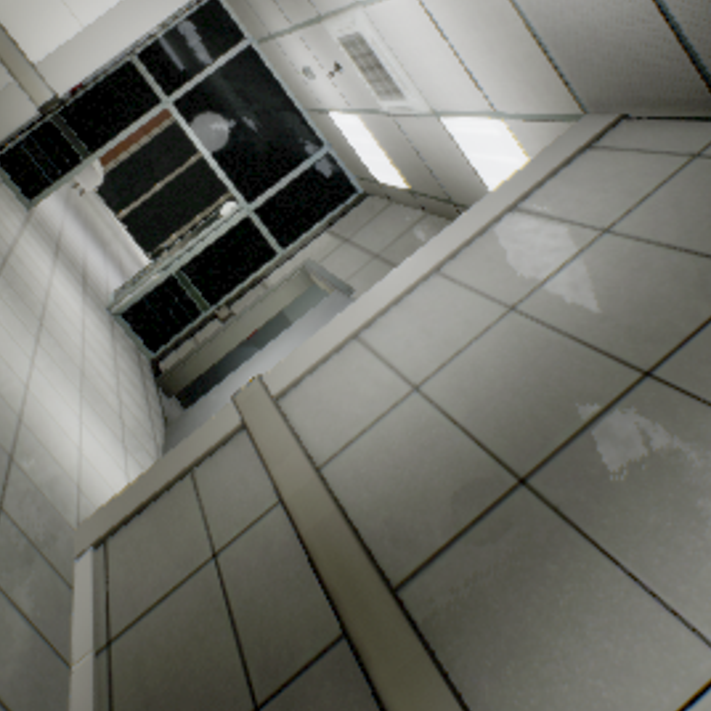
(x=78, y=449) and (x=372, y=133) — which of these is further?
(x=372, y=133)

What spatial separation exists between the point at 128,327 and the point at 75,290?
4.36 ft

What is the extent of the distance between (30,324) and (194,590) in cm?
336

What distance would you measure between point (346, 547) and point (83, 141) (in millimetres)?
7597

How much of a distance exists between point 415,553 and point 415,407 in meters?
0.72

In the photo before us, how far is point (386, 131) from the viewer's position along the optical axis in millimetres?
7640

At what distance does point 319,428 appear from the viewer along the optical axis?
11.9 ft

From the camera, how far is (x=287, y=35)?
8020 mm

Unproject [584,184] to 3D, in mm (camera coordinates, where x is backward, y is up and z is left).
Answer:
(-3904, 795, -1011)

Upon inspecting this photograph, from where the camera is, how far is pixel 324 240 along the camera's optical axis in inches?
386

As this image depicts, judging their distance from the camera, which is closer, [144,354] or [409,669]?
[409,669]

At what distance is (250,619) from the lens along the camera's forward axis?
9.66 feet

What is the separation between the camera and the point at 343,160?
10.0 meters

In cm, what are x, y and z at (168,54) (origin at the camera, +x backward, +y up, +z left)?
(-912, 346, 215)

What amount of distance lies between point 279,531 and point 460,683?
3.54 ft

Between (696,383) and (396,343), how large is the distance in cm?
145

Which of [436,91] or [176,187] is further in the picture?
[176,187]

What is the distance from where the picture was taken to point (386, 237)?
8.70 metres

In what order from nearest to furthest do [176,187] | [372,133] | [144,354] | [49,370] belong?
1. [49,370]
2. [372,133]
3. [144,354]
4. [176,187]

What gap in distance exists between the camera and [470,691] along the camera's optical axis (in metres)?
2.26

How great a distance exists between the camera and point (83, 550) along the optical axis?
3978 millimetres

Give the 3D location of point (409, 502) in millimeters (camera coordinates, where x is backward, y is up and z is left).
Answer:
(-2917, -428, -149)

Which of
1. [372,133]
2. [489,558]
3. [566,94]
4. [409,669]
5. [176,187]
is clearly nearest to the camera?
[409,669]
